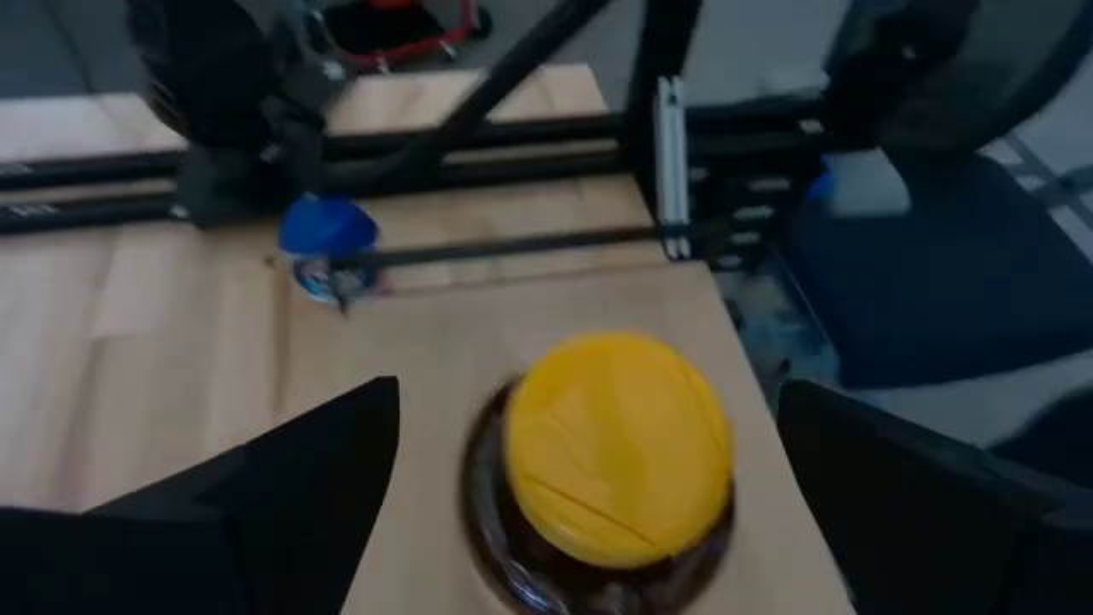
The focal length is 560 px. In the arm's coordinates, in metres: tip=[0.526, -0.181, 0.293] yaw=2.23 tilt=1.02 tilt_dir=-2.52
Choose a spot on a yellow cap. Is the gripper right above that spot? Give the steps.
Yellow cap: at (617, 426)
Where the gripper would land: (597, 424)
Error right in the image: about 0.004 m
Error up in the image: about 0.000 m
Image right, in the arm's axes = (cos(yaw), sin(yaw)) = (cos(2.23), sin(2.23)) = (-0.612, 0.790)
Image up, in the arm's axes = (-sin(yaw), cos(yaw)) = (-0.790, -0.612)
Move = error right * image right + error up * image up = 0.004 * (-0.612, 0.790) + 0.000 * (-0.790, -0.612) = (-0.002, 0.003) m
New position = tip + move = (0.526, -0.181) + (-0.002, 0.003) = (0.524, -0.178) m
Distance to move = sqrt((-0.002)^2 + 0.003^2) = 0.004 m
Lined up (within 0.02 m)? 0.004 < 0.02, so yes
